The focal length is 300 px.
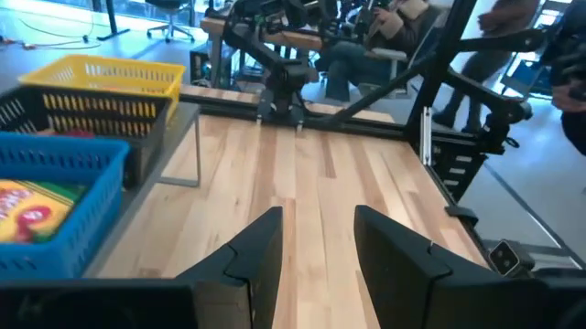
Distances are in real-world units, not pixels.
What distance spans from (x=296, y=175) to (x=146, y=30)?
510.3 centimetres

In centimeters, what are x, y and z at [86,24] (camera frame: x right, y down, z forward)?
(-309.0, -212.9, 434.3)

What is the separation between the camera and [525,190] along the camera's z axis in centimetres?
237.9

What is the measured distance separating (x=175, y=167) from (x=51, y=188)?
336 mm

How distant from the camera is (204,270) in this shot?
2.38 inches

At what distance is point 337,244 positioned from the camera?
473 mm

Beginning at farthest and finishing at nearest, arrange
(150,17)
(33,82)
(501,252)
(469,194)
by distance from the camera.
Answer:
(150,17), (469,194), (501,252), (33,82)

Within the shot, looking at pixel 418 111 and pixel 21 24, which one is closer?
pixel 418 111

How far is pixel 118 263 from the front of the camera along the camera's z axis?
0.385 m

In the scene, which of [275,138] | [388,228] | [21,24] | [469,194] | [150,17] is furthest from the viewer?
[150,17]

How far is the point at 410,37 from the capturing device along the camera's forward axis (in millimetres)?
2360

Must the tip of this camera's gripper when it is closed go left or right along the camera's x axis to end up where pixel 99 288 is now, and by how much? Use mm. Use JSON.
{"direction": "left", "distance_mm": 33}

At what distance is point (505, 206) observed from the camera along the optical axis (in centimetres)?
214.7

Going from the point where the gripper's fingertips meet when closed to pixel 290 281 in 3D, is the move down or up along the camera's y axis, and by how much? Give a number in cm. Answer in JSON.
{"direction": "down", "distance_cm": 13.7}

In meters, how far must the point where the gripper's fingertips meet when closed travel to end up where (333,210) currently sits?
0.439

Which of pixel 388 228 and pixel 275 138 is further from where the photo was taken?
pixel 275 138

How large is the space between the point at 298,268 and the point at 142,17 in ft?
18.179

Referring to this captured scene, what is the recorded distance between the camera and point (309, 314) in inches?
14.46

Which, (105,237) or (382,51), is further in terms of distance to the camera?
(382,51)

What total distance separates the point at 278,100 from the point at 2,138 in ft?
1.940

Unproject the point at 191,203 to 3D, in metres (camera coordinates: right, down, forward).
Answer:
(-0.174, 0.061, 0.501)

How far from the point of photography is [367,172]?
0.666 meters

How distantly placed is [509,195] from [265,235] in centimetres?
278.3

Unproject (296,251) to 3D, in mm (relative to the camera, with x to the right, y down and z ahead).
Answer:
(2, 128, 448)

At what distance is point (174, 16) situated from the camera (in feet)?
15.221

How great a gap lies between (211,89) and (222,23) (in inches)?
49.67

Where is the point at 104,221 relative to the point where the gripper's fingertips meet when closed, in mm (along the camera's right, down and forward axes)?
(-156, 23, 116)
